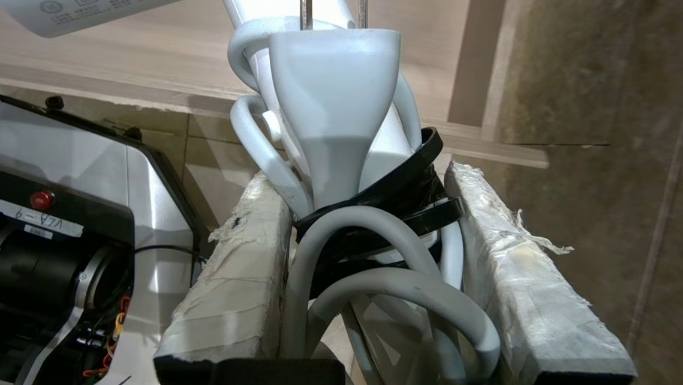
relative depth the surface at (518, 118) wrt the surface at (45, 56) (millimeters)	91
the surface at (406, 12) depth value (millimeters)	537
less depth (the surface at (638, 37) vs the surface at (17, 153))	surface at (638, 37)
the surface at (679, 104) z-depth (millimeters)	338
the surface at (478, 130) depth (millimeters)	457
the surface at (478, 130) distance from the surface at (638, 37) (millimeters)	176
